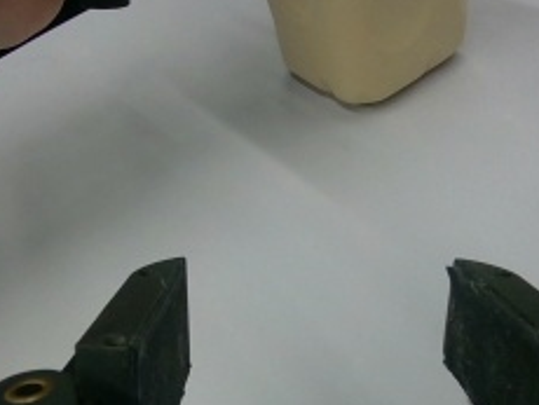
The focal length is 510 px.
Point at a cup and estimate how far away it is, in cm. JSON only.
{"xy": [366, 38], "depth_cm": 22.5}
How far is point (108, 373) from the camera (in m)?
0.069
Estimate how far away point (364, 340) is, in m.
0.181
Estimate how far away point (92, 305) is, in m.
0.224
